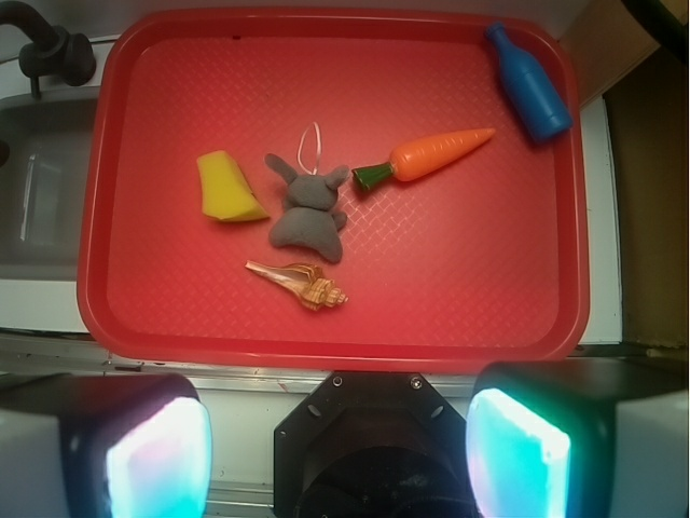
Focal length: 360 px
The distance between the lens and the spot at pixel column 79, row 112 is 32.1 cm.
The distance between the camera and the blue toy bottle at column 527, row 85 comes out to 27.9 cm.
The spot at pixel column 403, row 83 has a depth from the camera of 30.9 cm.
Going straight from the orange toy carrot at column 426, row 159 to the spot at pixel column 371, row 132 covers 5.5 cm.
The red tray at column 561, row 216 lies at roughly 29.4 cm from the camera.
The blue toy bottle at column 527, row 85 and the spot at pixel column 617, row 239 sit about 15.7 cm from each other.
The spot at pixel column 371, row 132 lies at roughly 30.5 cm from the camera.
